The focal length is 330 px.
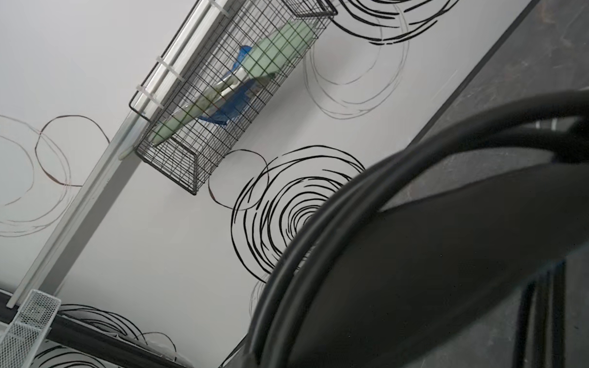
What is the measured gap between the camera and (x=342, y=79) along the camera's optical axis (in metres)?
0.595

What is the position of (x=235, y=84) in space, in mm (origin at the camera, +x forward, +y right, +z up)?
(367, -70, 106)

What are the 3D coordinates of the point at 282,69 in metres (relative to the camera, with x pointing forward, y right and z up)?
(0.374, -0.015, 0.123)

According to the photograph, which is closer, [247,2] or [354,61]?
[247,2]

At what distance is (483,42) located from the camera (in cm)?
62.5

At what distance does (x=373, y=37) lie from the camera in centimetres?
58.0

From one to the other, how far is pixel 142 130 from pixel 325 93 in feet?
1.055

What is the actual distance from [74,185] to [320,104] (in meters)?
0.456

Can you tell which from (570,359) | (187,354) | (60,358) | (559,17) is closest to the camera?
(570,359)

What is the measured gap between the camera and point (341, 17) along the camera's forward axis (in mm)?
555

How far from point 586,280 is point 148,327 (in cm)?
72.5

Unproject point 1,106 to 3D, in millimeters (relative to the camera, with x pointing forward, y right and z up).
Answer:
(458, -449, 111)

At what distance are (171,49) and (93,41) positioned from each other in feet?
0.393

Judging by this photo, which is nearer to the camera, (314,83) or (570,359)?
(570,359)

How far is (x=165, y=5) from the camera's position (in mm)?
469

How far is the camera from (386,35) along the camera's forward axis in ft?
1.917

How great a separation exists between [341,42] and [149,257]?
52.3 centimetres

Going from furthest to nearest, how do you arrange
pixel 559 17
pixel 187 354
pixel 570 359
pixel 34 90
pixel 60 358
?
pixel 187 354 → pixel 60 358 → pixel 559 17 → pixel 34 90 → pixel 570 359

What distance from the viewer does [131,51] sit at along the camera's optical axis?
0.479 metres

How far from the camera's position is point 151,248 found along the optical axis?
620mm

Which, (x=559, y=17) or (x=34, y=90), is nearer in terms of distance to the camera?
(x=34, y=90)

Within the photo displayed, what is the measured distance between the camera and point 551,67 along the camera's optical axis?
49.4 centimetres

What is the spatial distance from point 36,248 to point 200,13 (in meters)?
0.486
